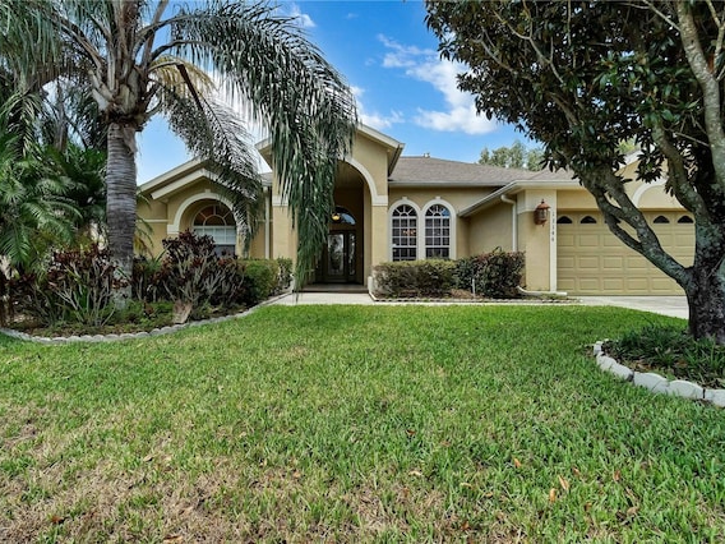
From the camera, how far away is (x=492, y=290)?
39.3ft

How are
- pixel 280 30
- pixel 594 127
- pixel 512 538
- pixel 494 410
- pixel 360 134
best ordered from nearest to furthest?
1. pixel 512 538
2. pixel 494 410
3. pixel 594 127
4. pixel 280 30
5. pixel 360 134

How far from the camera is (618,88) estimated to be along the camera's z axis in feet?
13.7

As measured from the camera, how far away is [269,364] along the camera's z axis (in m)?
4.79

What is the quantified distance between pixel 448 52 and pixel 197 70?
587 cm

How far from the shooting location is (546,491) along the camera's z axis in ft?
7.71

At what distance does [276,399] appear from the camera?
12.0 ft

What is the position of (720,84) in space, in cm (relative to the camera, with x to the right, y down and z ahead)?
(371, -194, 421)

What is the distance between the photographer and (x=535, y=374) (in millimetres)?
4394

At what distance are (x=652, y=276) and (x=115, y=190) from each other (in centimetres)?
1509

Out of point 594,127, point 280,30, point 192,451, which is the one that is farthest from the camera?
point 280,30

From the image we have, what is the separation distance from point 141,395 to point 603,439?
4.03 metres

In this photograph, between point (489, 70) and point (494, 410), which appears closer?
point (494, 410)

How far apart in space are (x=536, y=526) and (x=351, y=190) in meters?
15.9

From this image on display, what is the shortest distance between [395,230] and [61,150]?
10.5 m

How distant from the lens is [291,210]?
624 centimetres

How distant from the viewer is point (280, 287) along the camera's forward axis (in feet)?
42.0

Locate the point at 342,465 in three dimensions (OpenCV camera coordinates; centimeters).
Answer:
(-13, 127, 258)

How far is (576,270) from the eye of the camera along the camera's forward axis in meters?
12.7

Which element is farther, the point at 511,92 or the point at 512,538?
the point at 511,92

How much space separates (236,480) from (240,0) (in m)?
7.17

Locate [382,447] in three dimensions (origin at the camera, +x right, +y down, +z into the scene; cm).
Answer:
(14, 126, 281)
